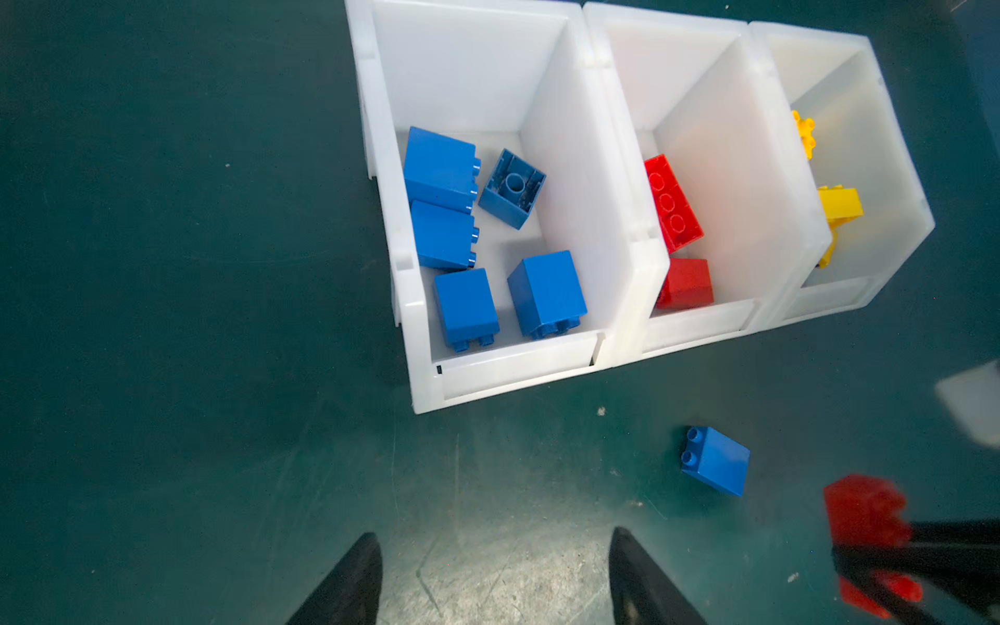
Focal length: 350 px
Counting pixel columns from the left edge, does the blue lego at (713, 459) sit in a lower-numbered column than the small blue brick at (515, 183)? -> no
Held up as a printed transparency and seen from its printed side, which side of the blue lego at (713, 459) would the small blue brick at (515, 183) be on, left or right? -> left
